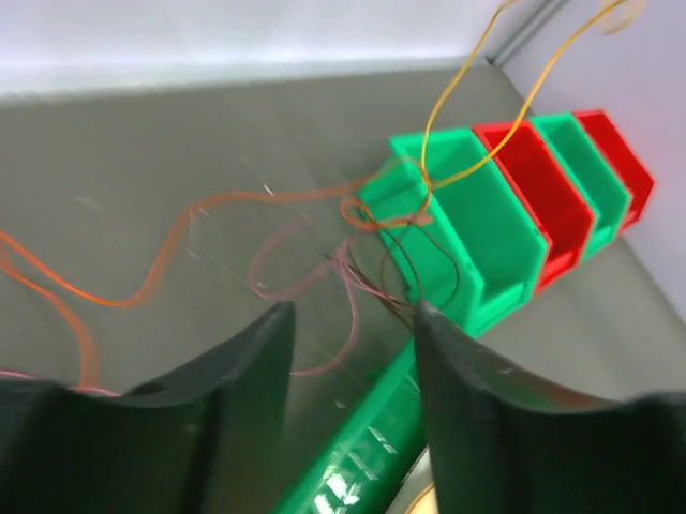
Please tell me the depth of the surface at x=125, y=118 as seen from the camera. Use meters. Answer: 0.329 m
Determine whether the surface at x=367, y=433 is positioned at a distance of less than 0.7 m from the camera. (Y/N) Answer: Y
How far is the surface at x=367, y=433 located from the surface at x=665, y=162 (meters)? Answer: 0.644 m
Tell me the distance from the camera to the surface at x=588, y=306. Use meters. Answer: 0.530 m
